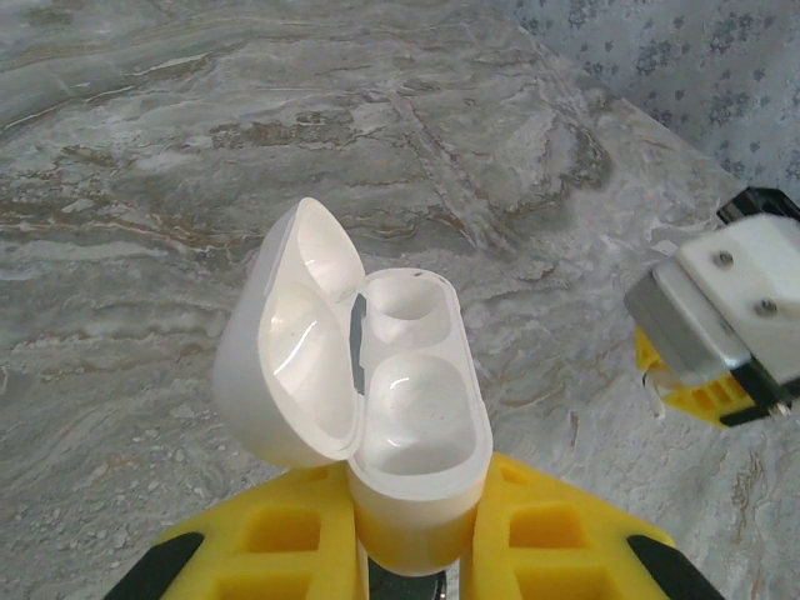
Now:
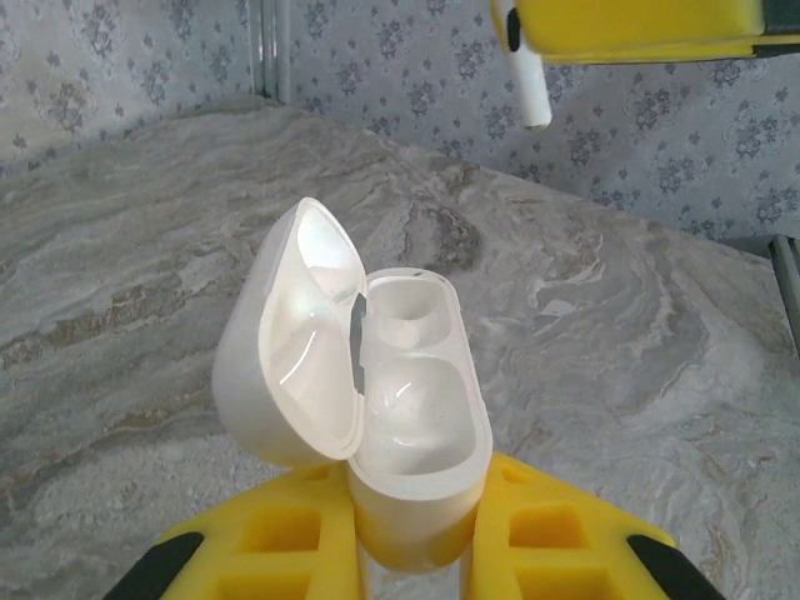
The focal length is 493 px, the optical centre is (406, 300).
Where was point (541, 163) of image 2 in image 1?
[677, 112]
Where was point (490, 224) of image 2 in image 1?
[622, 155]
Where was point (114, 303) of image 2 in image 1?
[298, 121]
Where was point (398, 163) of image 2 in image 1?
[547, 69]
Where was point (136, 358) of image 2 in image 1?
[318, 174]
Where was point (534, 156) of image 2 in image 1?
[672, 103]
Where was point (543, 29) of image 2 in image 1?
out of view
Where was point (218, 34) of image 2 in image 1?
out of view
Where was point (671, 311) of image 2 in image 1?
hidden
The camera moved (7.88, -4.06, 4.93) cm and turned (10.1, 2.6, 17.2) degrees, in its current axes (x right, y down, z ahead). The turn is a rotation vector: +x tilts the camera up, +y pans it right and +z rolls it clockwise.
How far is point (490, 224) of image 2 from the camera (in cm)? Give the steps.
Same point in image 1: (622, 155)
Lens distortion: small
With the camera's turn undone = (622, 155) rotated by (-10.1, -2.6, -17.2) degrees = (551, 196)
Parallax in x = 551 − 490 = 61 px
Pixels from centre = 551 − 406 = 145 px
Depth = (focal length × move right − pixels from centre × move ahead) / parallax = (493 × 7.88 − 145 × 4.93) / 61 = (3884.84 − 714.85) / 61 = 3169.99 / 61 = 52.0 cm
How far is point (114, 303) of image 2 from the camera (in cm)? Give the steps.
Same point in image 1: (298, 121)
Lens distortion: small
With the camera's turn undone = (298, 121) rotated by (-10.1, -2.6, -17.2) degrees = (245, 253)
Parallax in x = 245 − 114 = 131 px
Pixels from centre = 245 − 406 = -161 px
Depth = (focal length × move right − pixels from centre × move ahead) / parallax = (493 × 7.88 − (-161) × 4.93) / 131 = (3884.84 − (-793.73)) / 131 = 4678.57 / 131 = 35.7 cm
